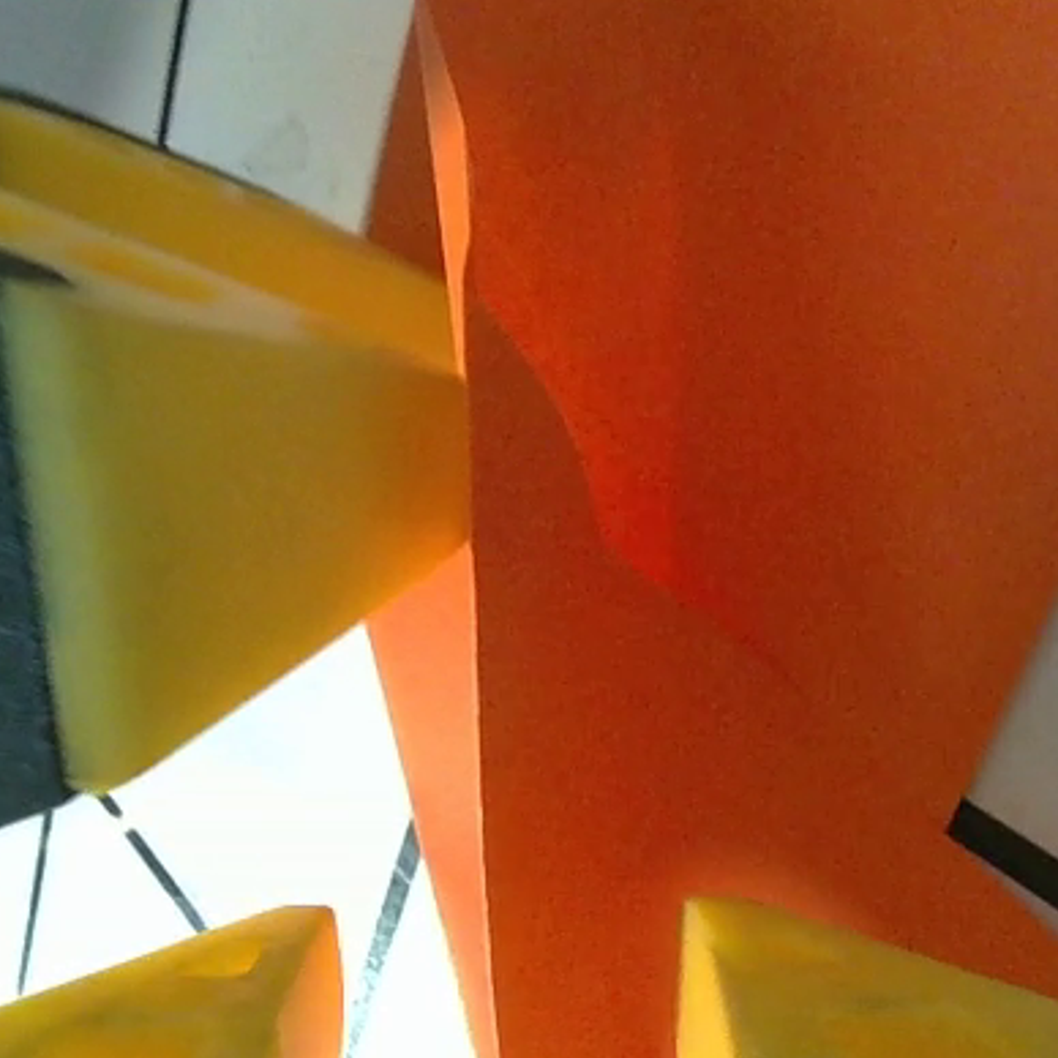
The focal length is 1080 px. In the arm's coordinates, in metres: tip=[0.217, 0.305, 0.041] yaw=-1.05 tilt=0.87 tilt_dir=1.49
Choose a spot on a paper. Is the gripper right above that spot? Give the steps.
Paper: at (835, 304)
Where the gripper would land: (663, 890)
Gap right in the image ≈ 0.018 m
Gap up in the image ≈ 0.058 m
Image right, in the arm's axes = (cos(yaw), sin(yaw)) = (cos(-1.05), sin(-1.05)) = (0.498, -0.867)
Image up, in the arm's axes = (-sin(yaw), cos(yaw)) = (0.867, 0.498)
Move = gap right · image right + gap up · image up = 0.018 · (0.498, -0.867) + 0.058 · (0.867, 0.498) = (0.059, 0.013) m
Goal = tip + move = (0.217, 0.305) + (0.059, 0.013) = (0.276, 0.318) m
Length of the move = √(0.059² + 0.013²) = 0.060 m
Lined up (within 0.02 m)? 0.060 ≥ 0.02, so no
